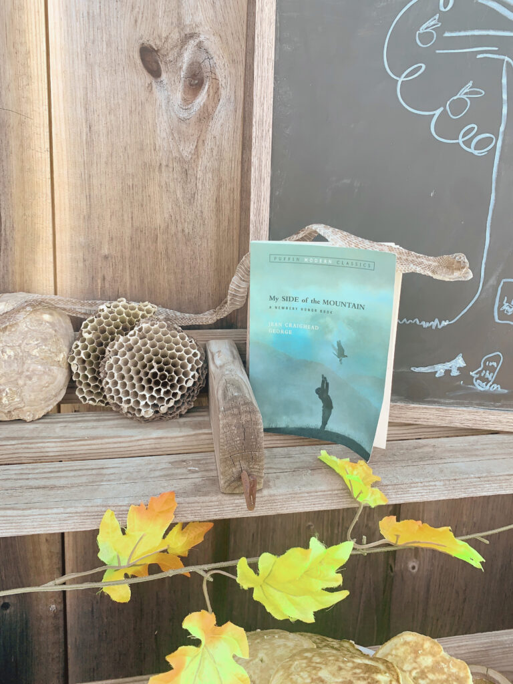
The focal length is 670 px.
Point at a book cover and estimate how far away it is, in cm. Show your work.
Position in the image: (320, 340)
Endpoints: (312, 244), (329, 440)
Span in the image = sqrt((329 - 312)^2 + (440 - 244)^2) = 197 px
True span: about 19.0 cm
Depth = focal length * true span / span in the image = 670 * 19.0 / 197 = 64.6 cm
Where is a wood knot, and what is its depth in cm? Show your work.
Position in the image: (196, 76)
Endpoints: (192, 115), (196, 33)
Span in the image = sqrt((196 - 192)^2 + (115 - 33)^2) = 82 px
True span: about 9.1 cm
Depth = focal length * true span / span in the image = 670 * 9.1 / 82 = 74.4 cm
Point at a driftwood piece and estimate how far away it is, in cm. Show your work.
Position in the image: (234, 422)
Endpoints: (222, 340), (249, 508)
Span in the image = sqrt((249 - 222)^2 + (508 - 340)^2) = 170 px
True span: about 15.1 cm
Depth = focal length * true span / span in the image = 670 * 15.1 / 170 = 59.5 cm
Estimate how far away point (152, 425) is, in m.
0.69
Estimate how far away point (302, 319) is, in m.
0.65
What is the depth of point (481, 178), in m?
0.69
